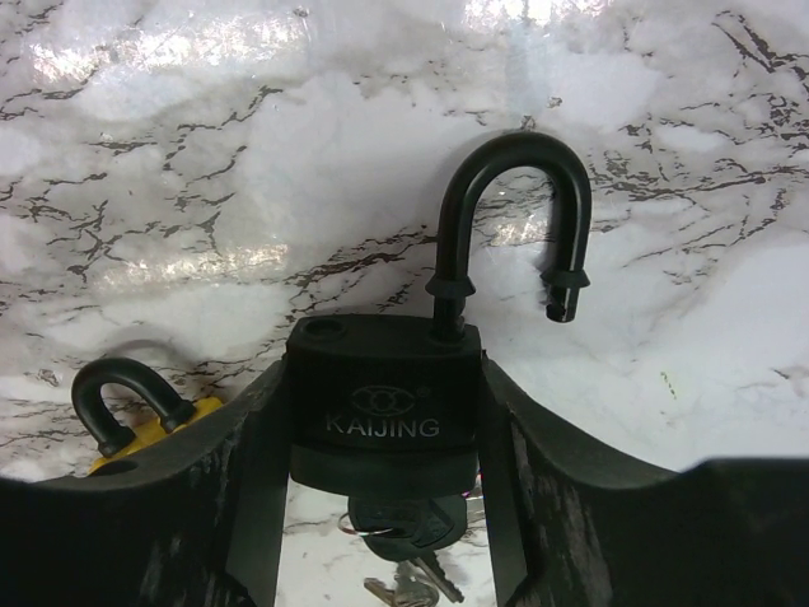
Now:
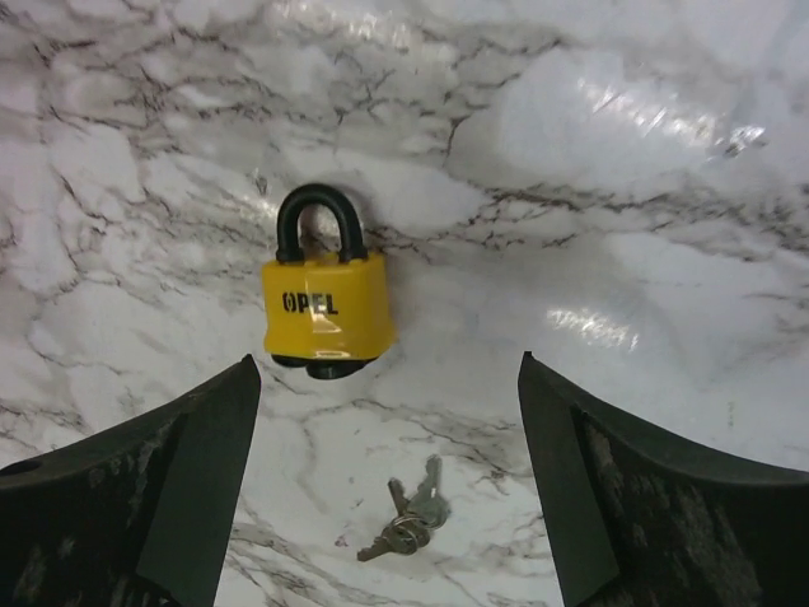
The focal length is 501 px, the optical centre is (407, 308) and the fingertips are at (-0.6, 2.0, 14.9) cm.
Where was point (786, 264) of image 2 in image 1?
[649, 215]
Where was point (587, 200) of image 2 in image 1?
[399, 244]
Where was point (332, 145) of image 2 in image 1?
[94, 307]
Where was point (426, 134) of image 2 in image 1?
[185, 252]
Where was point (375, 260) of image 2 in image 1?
[207, 406]
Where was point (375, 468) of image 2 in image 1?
[345, 577]
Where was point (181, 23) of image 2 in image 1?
out of view
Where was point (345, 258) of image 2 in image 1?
[169, 429]
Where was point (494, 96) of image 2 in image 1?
[232, 179]
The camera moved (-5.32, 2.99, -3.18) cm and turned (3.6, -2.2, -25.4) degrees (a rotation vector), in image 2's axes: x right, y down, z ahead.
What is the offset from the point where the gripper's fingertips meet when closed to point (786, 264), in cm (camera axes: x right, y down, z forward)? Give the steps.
In image 1: (649, 215)
Lens distortion: small
With the camera's turn undone = (649, 215) rotated by (-3.6, 2.2, 25.4) degrees = (682, 363)
Disparity in x = 682 − 786 = -104 px
Pixels from centre = 682 − 407 = 275 px
Depth = (focal length × move right − pixels from centre × move ahead) / disparity = (501 × (-5.32) − 275 × (-3.18)) / (-104) = (-2665.32 − (-874.5)) / (-104) = -1790.82 / (-104) = 17.2 cm
Right of the camera ≈ 13.2 cm
Down from the camera ≈ -1.5 cm
Offset = (right, down, depth) − fingertips = (13.2, -1.5, 17.2) − (-0.6, 2.0, 14.9) = (13.8, -3.5, 2.3) cm
Between the fingers? no
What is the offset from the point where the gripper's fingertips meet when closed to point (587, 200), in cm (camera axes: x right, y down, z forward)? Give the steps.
In image 1: (399, 244)
Lens distortion: small
With the camera's turn undone = (399, 244) rotated by (-3.6, 2.2, 25.4) degrees = (439, 282)
Disparity in x = 439 − 587 = -148 px
Pixels from centre = 439 − 407 = 32 px
Depth = (focal length × move right − pixels from centre × move ahead) / disparity = (501 × (-5.32) − 32 × (-3.18)) / (-148) = (-2665.32 − (-101.76)) / (-148) = -2563.56 / (-148) = 17.3 cm
Right of the camera = (x − centre x) × depth / focal length = (587 − 407) × 17.3 / 501 = 6.2 cm
Down from the camera = (y − centre y) × depth / focal length = (200 − 308) × 17.3 / 501 = -3.7 cm
Offset = (right, down, depth) − fingertips = (6.2, -3.7, 17.3) − (-0.6, 2.0, 14.9) = (6.8, -5.7, 2.4) cm
Between the fingers? no
